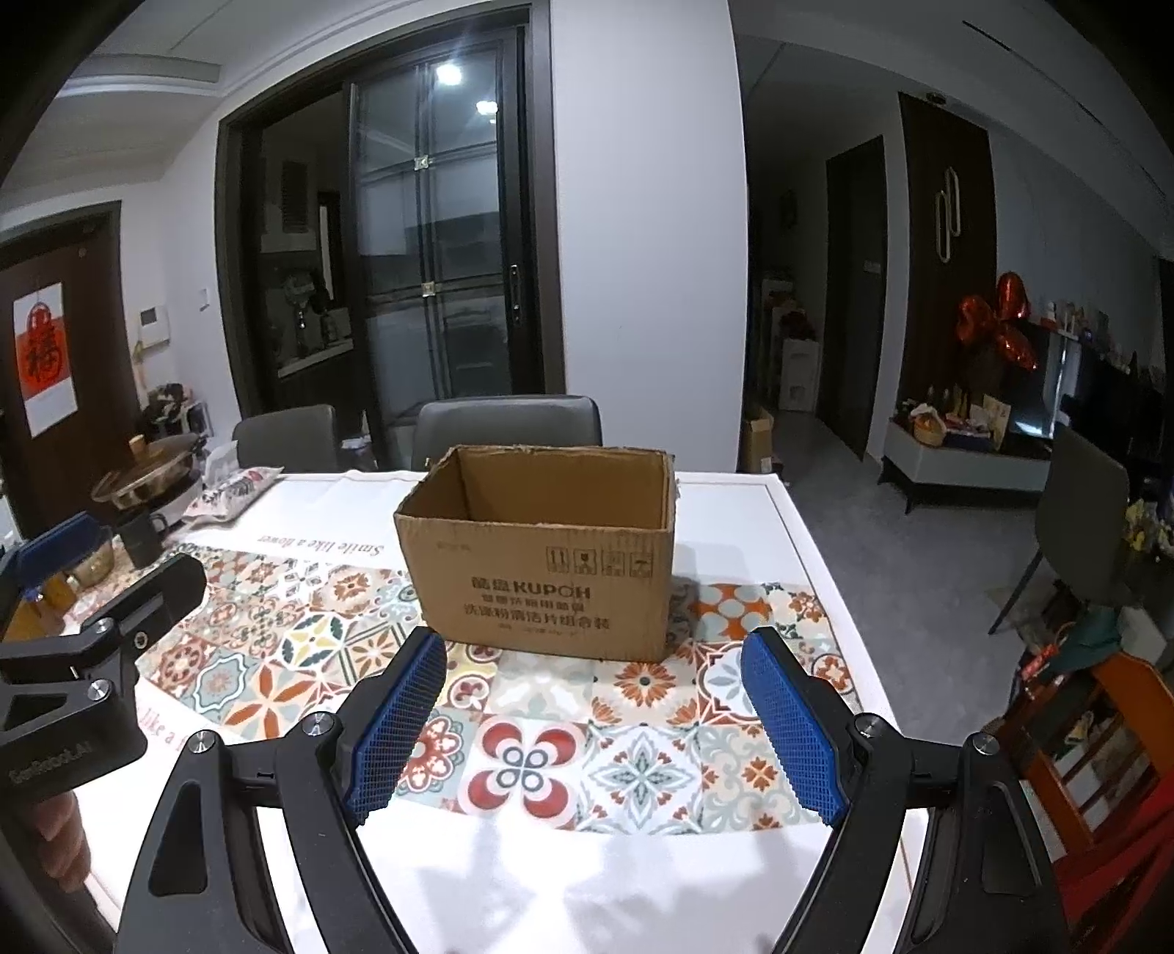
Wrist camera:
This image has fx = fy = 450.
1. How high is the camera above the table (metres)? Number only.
0.326
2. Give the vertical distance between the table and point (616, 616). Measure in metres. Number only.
0.064
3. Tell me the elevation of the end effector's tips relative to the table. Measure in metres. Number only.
0.231
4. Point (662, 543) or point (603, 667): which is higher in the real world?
point (662, 543)
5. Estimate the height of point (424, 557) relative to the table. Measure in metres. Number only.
0.112
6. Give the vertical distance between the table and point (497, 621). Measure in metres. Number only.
0.043
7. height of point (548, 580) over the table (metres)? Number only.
0.099
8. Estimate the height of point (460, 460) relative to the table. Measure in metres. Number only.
0.139
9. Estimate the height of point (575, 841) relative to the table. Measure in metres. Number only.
0.000
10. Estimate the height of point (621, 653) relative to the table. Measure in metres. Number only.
0.015
